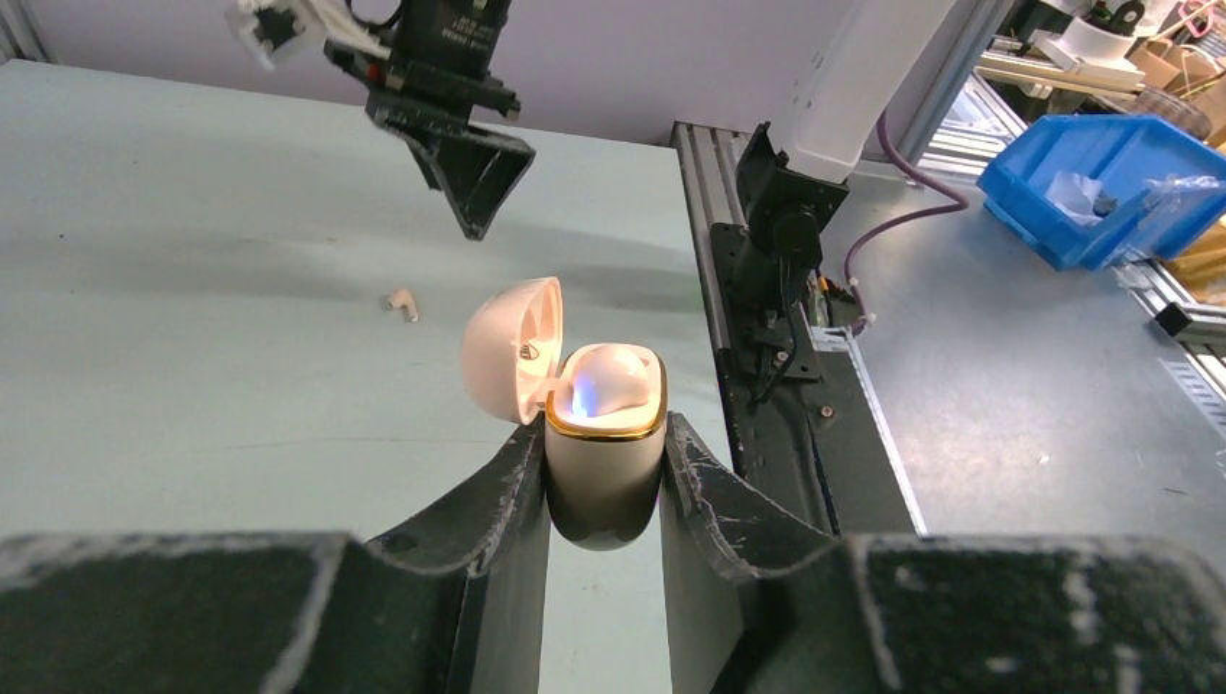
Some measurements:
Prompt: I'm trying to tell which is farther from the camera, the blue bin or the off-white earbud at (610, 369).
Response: the blue bin

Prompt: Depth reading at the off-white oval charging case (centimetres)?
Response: around 10.8 centimetres

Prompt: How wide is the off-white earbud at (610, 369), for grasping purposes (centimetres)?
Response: around 1.4 centimetres

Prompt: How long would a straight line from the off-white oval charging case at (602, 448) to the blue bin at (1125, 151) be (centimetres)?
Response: around 97.9 centimetres

